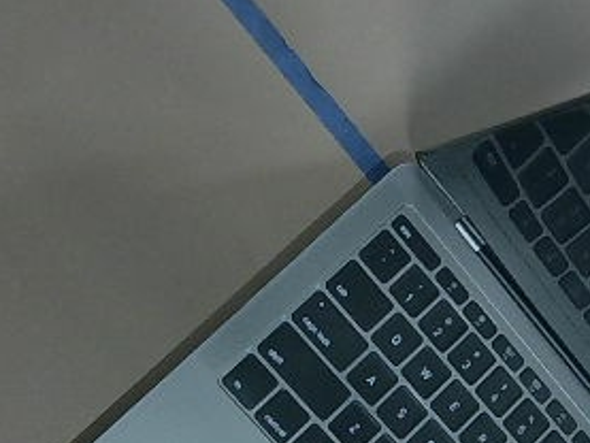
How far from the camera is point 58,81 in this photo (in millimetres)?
389

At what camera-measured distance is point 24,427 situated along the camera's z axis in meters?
0.38

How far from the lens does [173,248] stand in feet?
1.29

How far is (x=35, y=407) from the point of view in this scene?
377 millimetres

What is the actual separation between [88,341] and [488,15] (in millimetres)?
215

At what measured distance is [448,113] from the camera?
42.3 centimetres

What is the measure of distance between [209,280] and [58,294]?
5.7cm

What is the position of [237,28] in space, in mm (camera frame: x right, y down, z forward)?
(-22, -75, 406)

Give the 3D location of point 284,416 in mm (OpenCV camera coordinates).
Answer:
(-5, 78, 395)

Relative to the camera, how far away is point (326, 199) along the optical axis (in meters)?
0.41

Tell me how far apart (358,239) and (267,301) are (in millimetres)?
46

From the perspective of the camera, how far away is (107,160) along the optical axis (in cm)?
39.1

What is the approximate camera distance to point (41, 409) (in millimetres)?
377

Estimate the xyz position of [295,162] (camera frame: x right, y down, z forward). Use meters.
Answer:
(0.000, -0.023, 0.407)

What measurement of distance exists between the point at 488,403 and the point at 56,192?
0.640ft

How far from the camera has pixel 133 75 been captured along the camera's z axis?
15.57 inches

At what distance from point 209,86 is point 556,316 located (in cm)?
17.2

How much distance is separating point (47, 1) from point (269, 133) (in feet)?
0.31
